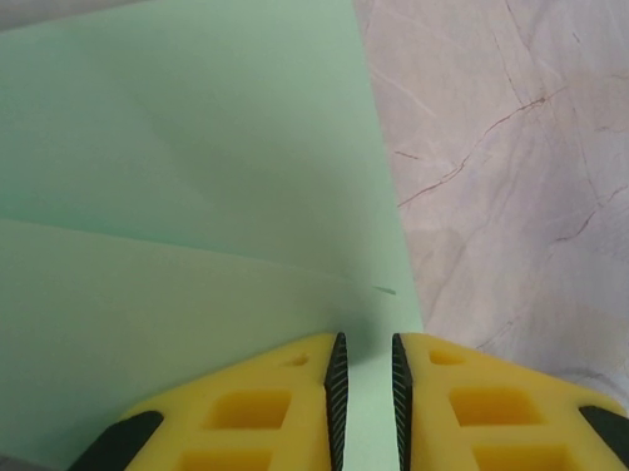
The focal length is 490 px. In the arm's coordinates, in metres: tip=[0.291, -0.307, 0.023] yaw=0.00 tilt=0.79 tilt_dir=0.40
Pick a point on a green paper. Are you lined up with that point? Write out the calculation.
Green paper: pixel (90, 323)
Going straight down, the gripper lands at: (349, 347)
Offset right in the picture ≈ -0.044 m
Offset up in the picture ≈ 0.021 m
Picture right, in the arm's axes = (cos(yaw), sin(yaw)) = (cos(0.00), sin(0.00)) = (1.000, 0.000)
Picture up, in the arm's axes = (-sin(yaw), cos(yaw)) = (0.000, 1.000)
Move = offset right × picture right + offset up × picture up = -0.044 × (1.000, 0.000) + 0.021 × (0.000, 1.000) = (-0.044, 0.021) m
Goal = tip + move = (0.291, -0.307) + (-0.044, 0.021) = (0.247, -0.286) m
Distance to move = √((-0.044)² + 0.021²) = 0.049 m
Lined up (within 0.02 m)? 0.049 ≥ 0.02, so no
